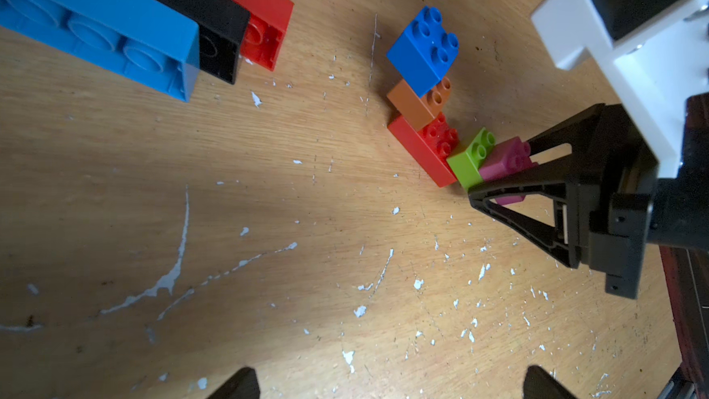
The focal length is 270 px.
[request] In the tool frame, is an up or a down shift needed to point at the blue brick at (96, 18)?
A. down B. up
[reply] B
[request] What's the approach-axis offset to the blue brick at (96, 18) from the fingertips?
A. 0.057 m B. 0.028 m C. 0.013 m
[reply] A
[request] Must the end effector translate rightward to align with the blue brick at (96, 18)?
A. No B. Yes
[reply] A
